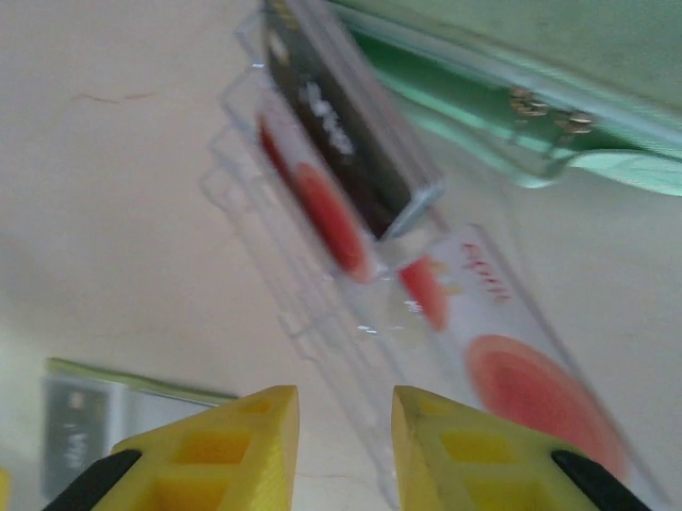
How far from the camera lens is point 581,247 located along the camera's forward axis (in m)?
0.20

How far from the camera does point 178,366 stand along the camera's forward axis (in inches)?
10.63

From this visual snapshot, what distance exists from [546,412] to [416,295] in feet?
0.17

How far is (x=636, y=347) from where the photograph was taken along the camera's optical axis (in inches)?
7.77

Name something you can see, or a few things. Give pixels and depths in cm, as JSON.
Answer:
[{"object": "tray", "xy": [310, 309], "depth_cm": 24.2}, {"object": "cards", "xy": [534, 374], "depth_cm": 11.6}]

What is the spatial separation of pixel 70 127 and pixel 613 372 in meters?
0.36

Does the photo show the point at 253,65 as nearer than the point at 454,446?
No

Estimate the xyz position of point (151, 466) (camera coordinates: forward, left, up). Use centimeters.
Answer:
(6.0, 2.7, -3.1)

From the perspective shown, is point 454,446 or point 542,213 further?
point 542,213

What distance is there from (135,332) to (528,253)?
0.25m

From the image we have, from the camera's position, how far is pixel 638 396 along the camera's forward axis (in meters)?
0.20

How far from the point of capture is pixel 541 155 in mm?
167

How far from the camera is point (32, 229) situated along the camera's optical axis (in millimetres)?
302

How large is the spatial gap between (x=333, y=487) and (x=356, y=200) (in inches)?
7.26

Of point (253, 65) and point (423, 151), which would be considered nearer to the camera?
point (423, 151)

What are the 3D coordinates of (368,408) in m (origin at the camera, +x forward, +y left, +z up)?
(0.235, -0.016, -0.086)

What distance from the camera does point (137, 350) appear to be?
10.98 inches

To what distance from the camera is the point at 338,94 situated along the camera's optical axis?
0.12 m
